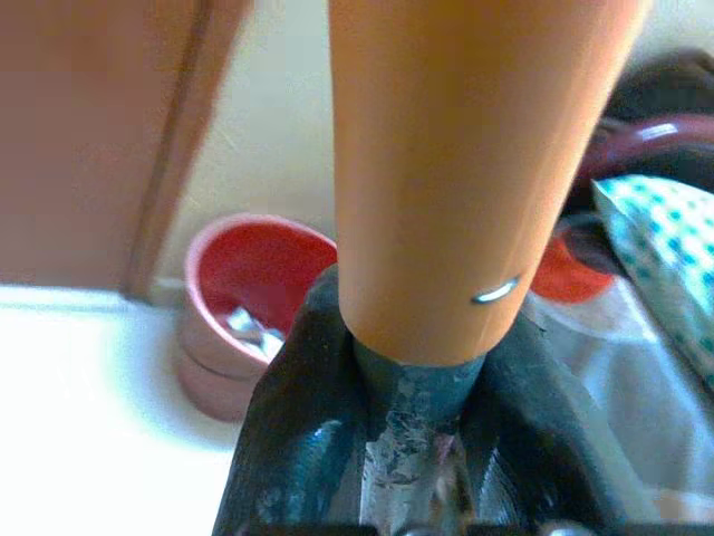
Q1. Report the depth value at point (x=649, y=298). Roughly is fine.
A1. About 59 cm from the camera.

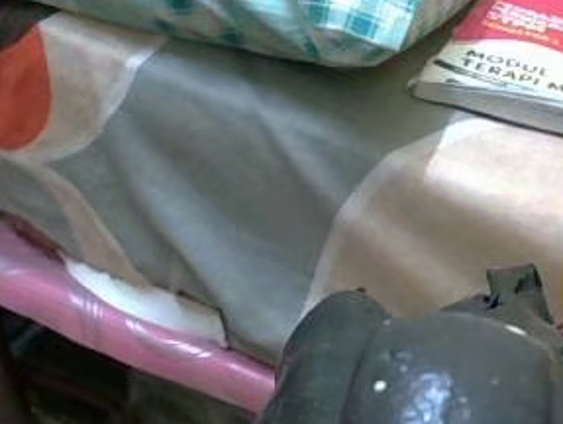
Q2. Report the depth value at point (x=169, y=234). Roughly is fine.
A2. About 60 cm from the camera.

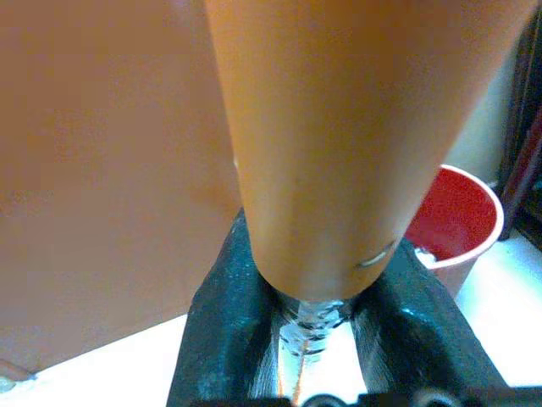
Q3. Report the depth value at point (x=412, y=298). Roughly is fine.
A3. About 6 cm from the camera.

